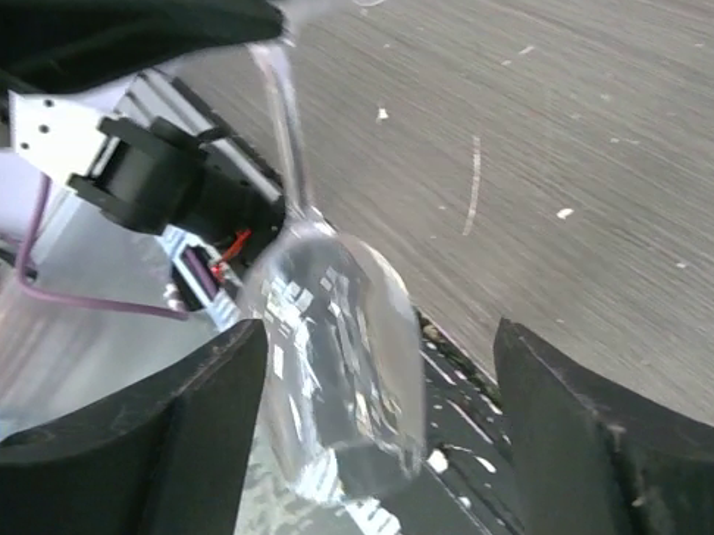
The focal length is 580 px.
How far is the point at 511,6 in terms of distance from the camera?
445 millimetres

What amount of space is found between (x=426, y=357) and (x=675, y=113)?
22.7 centimetres

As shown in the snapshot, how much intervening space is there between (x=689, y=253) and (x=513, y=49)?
206mm

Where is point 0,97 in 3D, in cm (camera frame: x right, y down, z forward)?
(-10.7, -5.1, 17.8)

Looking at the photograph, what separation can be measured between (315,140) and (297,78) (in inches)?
3.21

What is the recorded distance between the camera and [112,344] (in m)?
0.610

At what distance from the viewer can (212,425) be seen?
111 mm

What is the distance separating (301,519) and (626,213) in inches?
12.18

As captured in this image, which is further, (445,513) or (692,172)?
(445,513)

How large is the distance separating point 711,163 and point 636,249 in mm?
66

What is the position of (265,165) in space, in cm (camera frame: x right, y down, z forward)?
(-8.7, -9.8, 55.8)

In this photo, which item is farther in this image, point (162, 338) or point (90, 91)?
point (162, 338)

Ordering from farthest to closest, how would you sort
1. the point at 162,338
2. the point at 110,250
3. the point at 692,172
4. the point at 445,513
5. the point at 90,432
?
the point at 110,250 → the point at 162,338 → the point at 445,513 → the point at 692,172 → the point at 90,432

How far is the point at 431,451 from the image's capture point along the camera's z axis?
1.252ft

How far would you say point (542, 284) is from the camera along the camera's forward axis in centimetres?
37.0

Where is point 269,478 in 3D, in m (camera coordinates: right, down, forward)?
(-0.067, 0.163, 0.450)

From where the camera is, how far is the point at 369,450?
8.14 inches

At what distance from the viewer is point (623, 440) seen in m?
0.072

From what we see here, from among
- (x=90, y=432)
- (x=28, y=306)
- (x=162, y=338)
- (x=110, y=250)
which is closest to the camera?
(x=90, y=432)

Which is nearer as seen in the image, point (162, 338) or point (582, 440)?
point (582, 440)

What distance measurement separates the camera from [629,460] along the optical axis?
69 millimetres

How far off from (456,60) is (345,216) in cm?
15.5

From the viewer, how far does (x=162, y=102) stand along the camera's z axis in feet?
2.275
